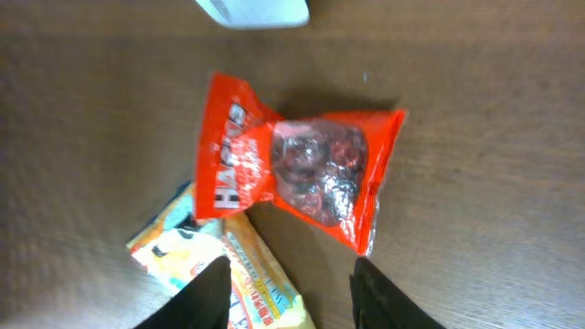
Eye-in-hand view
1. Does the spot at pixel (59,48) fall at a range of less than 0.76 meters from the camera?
Yes
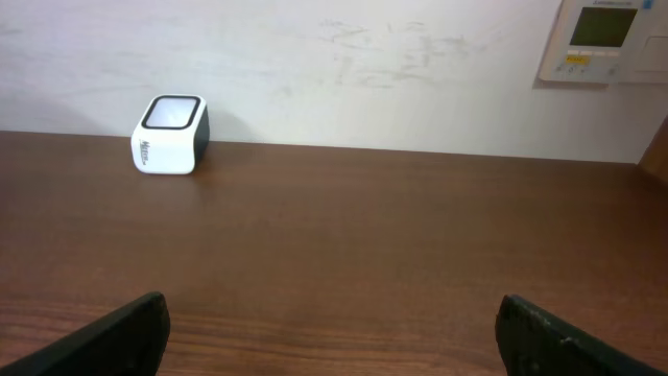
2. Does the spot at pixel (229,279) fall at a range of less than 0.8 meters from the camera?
Yes
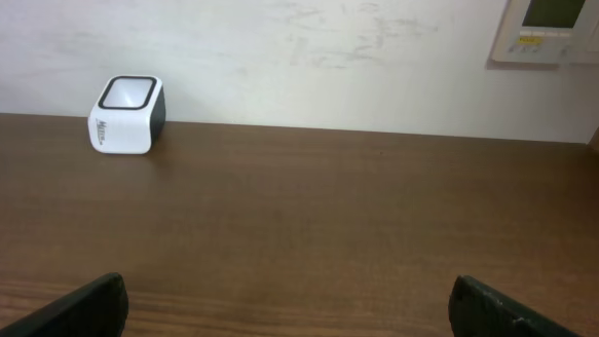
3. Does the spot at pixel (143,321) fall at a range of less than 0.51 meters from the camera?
Yes
